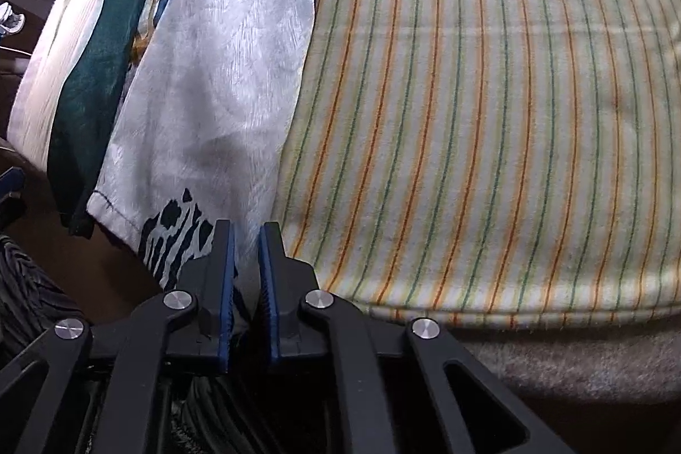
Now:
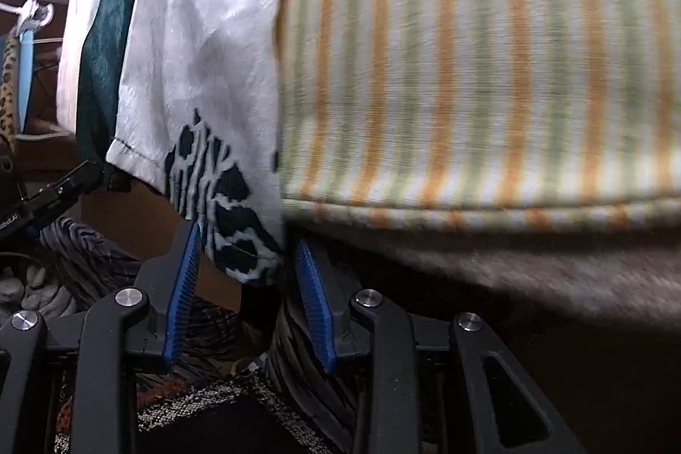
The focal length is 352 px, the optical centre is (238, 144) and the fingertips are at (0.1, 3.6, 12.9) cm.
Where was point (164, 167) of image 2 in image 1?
[142, 230]
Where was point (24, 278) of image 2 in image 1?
out of view
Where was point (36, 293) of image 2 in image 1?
out of view
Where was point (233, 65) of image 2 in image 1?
[242, 172]
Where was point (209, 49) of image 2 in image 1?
[217, 147]
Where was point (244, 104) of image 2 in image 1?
[246, 205]
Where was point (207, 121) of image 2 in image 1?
[199, 205]
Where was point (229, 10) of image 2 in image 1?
[246, 121]
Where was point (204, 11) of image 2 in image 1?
[219, 110]
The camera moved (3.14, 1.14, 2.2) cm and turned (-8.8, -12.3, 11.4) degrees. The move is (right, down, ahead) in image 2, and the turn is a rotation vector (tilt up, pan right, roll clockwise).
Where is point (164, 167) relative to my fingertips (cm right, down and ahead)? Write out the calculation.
Same point in image 1: (142, 230)
Lens distortion: small
With the camera's turn undone = (142, 230) rotated by (8.8, 12.3, -11.4) degrees = (233, 182)
Disparity in x = 233 − 164 = 69 px
Pixels from centre = 233 − 238 = -5 px
Depth = (focal length × move right − pixels from centre × move ahead) / disparity = (352 × 3.14 − (-5) × 2.2) / 69 = (1105.28 − (-11)) / 69 = 1116.28 / 69 = 16.2 cm
Right of the camera = (x − centre x) × depth / focal length = (164 − 238) × 16.2 / 352 = -3.4 cm
Down from the camera = (y − centre y) × depth / focal length = (167 − 144) × 16.2 / 352 = 1.1 cm
From the fingertips = (right, down, depth) − fingertips = (-3.4, 1.1, 16.2) − (0.1, 3.6, 12.9) = (-3.5, -2.5, 3.3) cm
Would closing now pinch that exact spot? no
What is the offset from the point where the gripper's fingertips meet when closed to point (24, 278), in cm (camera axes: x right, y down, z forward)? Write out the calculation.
Same point in image 1: out of view, so can't triangulate
Estimated depth ≈ 25.9 cm
Right of the camera ≈ -19.4 cm
Down from the camera ≈ 12.2 cm
From the fingertips = (right, down, depth) − fingertips = (-19.4, 12.2, 25.9) − (0.1, 3.6, 12.9) = (-19.5, 8.6, 13.0) cm
Would closing now pinch that exact spot? no
